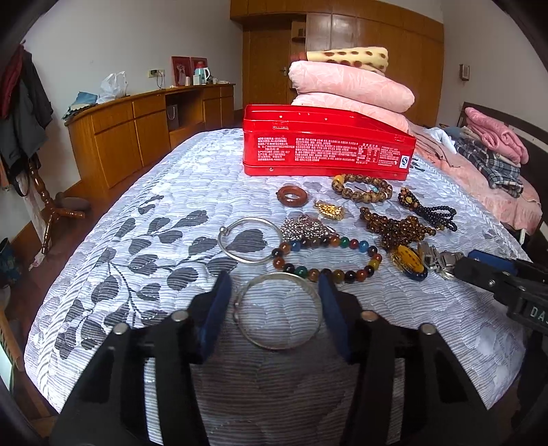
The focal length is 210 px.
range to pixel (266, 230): 166 mm.
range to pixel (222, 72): 2747 mm.
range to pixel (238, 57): 3039 mm.
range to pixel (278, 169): 247 mm.
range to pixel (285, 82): 3257 mm.
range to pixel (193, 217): 178 mm.
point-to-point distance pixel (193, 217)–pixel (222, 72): 3687 mm.
